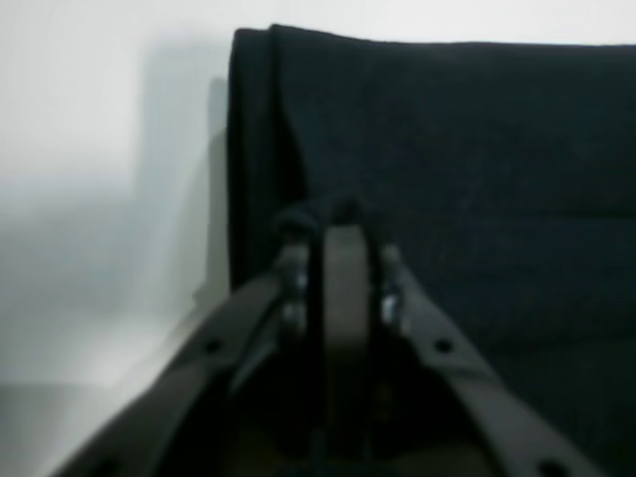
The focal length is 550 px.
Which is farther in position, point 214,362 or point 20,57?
point 20,57

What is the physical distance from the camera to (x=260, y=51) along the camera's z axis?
0.181m

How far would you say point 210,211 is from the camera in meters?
0.189

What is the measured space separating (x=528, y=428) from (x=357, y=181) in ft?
0.361

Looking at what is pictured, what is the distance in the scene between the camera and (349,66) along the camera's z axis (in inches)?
7.15

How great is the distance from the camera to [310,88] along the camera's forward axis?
0.176 meters

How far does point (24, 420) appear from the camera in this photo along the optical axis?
0.187 meters

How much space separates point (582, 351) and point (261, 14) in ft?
0.502

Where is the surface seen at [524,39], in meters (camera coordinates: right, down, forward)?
(0.072, -0.069, 0.194)

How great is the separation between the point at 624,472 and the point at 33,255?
209 millimetres

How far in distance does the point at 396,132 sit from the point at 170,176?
0.250ft

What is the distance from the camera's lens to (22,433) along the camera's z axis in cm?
18.7

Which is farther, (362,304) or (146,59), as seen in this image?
(146,59)

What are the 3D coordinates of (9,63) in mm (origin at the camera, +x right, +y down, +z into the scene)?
(-99, -56, 181)

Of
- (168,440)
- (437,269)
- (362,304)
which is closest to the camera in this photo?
(168,440)

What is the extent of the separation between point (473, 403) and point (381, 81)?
5.12 inches

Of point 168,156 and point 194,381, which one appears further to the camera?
point 168,156

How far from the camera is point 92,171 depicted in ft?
0.607

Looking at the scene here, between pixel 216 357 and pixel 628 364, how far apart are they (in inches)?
5.97

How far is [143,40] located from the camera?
18.5 centimetres

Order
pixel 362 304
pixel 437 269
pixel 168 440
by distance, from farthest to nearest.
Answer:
pixel 437 269 > pixel 362 304 > pixel 168 440

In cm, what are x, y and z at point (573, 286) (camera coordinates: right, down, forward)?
(8.3, 1.6, 17.5)

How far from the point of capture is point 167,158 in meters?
0.187
